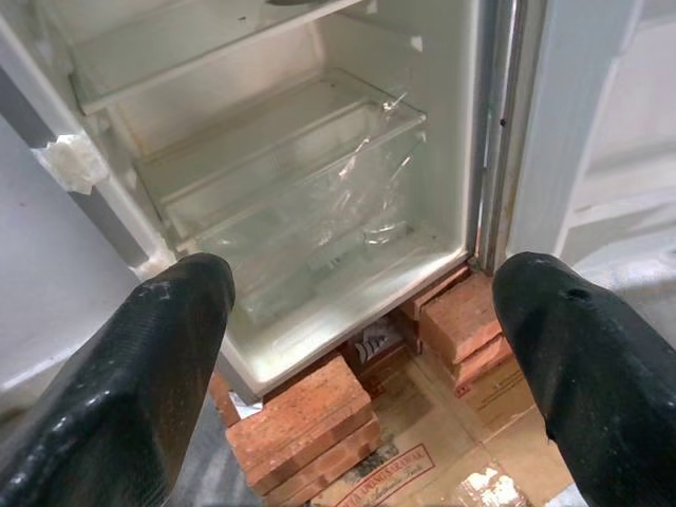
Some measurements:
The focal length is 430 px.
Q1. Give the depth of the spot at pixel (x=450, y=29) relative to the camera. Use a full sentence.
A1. The camera is separated from the spot at pixel (x=450, y=29) by 19.5 in.

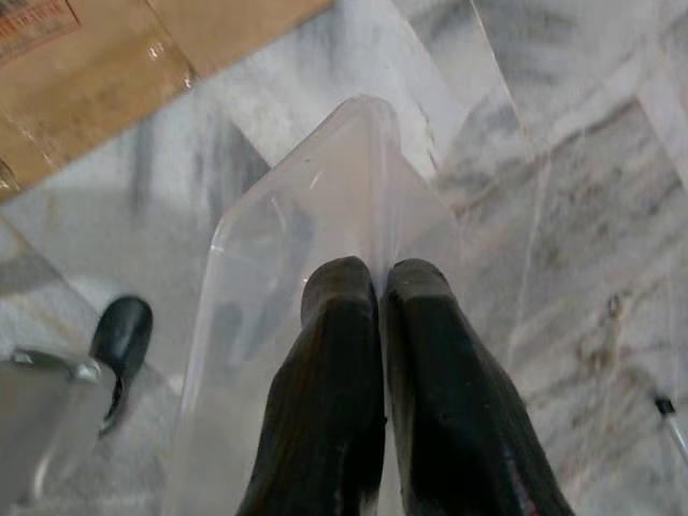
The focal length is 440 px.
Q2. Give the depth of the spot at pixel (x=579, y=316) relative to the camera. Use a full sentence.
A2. The camera is separated from the spot at pixel (x=579, y=316) by 32.6 in.

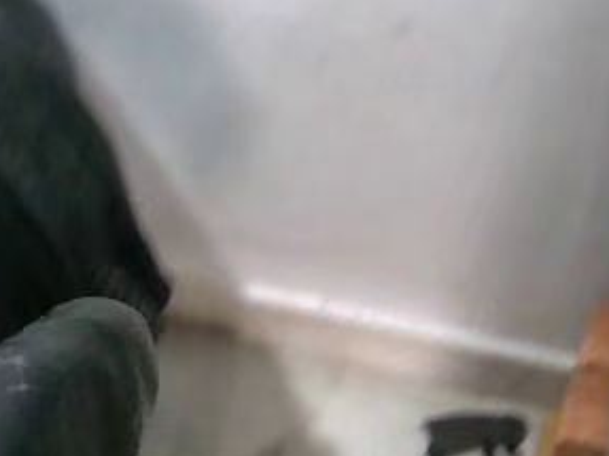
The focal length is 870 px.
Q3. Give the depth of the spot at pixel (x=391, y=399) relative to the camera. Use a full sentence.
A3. The camera is separated from the spot at pixel (x=391, y=399) by 39.5 in.

